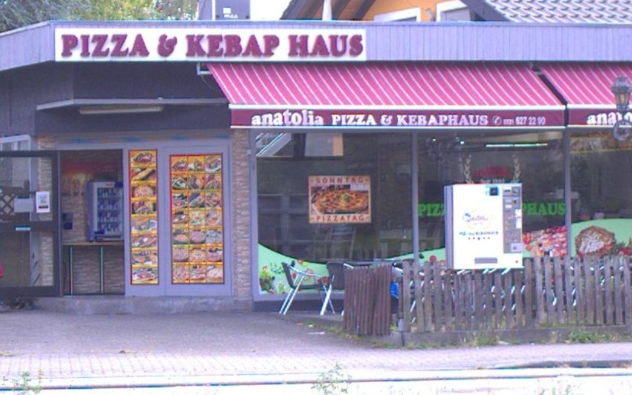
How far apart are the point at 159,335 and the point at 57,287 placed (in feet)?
17.3

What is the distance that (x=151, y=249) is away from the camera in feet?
124

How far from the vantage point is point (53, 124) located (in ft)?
125

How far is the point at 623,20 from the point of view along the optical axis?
4390 centimetres

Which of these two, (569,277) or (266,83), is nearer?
(569,277)

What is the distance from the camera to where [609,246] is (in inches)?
1503

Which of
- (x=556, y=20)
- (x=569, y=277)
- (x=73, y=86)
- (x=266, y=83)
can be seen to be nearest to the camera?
(x=569, y=277)

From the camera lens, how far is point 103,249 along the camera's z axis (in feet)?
129

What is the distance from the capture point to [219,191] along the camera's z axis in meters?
37.3

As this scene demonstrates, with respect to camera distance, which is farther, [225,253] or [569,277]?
[225,253]

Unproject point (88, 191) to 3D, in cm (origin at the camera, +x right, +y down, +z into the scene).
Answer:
(-336, -9, 3893)

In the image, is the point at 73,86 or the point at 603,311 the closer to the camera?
the point at 603,311

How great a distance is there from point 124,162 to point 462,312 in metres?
8.81

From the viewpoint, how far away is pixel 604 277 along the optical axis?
1298 inches

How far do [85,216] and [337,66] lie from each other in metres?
4.77

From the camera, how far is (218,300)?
36523 millimetres

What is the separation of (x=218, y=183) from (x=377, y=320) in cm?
478

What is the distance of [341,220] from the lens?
121 ft

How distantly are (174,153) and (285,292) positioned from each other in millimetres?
2617

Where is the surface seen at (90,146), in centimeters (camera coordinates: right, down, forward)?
(-326, -73, 3810)

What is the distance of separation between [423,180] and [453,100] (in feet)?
25.2

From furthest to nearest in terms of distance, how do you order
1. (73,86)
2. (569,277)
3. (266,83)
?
(73,86), (266,83), (569,277)

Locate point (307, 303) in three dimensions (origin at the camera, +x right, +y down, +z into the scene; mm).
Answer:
(-109, 1449, 36518)
